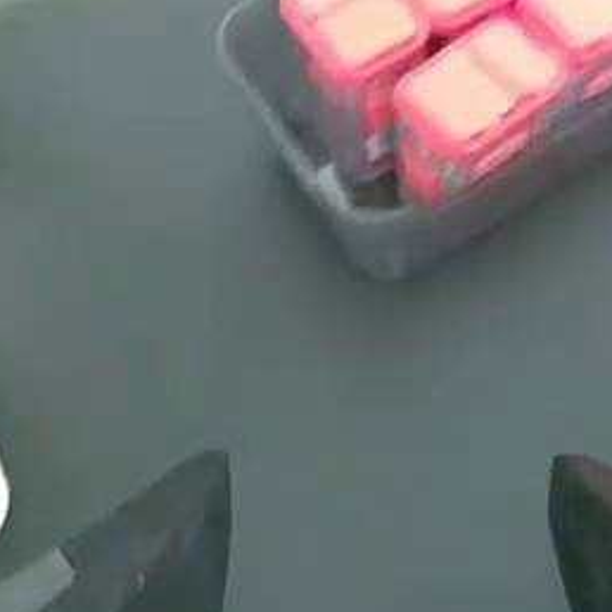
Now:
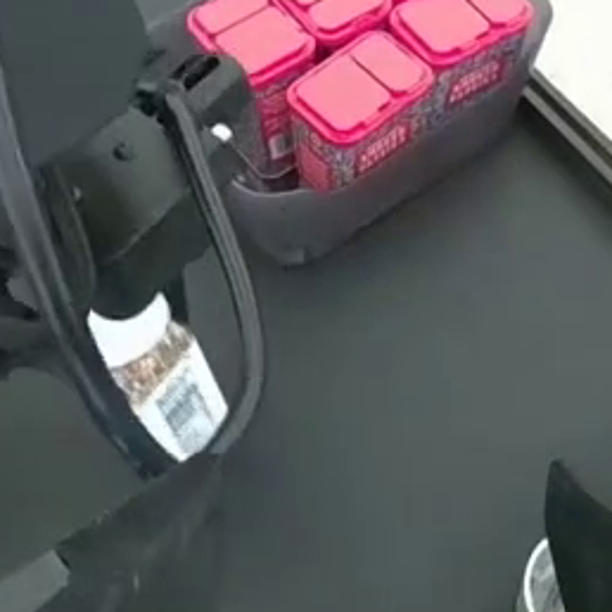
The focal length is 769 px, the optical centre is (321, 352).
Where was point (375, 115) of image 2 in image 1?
[496, 123]
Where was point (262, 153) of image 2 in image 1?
[358, 152]
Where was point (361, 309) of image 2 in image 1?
[462, 335]
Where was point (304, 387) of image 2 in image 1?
[395, 423]
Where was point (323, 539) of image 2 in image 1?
[410, 599]
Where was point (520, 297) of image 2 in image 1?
out of view
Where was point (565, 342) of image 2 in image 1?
out of view
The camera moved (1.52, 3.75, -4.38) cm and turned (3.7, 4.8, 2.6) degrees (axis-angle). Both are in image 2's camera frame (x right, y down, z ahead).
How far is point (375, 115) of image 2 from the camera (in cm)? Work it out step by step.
Match in image 1: (496, 123)
Lens distortion: small
Corrected for the turn = (496, 123) rotated by (-3.7, -4.8, -2.6) degrees = (418, 173)
Parallax in y = 173 - 115 = 58 px
Pixels from centre = 173 - 352 = -179 px
Depth = (focal length * move down - pixels from centre * move ahead) / parallax = (769 * 3.75 - (-179) * (-4.38)) / 58 = (2883.75 - 784.02) / 58 = 2099.73 / 58 = 36.2 cm
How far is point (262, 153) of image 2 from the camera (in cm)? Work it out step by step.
Match in image 1: (358, 152)
Lens distortion: small
Corrected for the turn = (358, 152) rotated by (-3.7, -4.8, -2.6) degrees = (286, 204)
Parallax in y = 204 - 153 = 51 px
Pixels from centre = 204 - 352 = -148 px
Depth = (focal length * move down - pixels from centre * move ahead) / parallax = (769 * 3.75 - (-148) * (-4.38)) / 51 = (2883.75 - 648.24) / 51 = 2235.51 / 51 = 43.8 cm
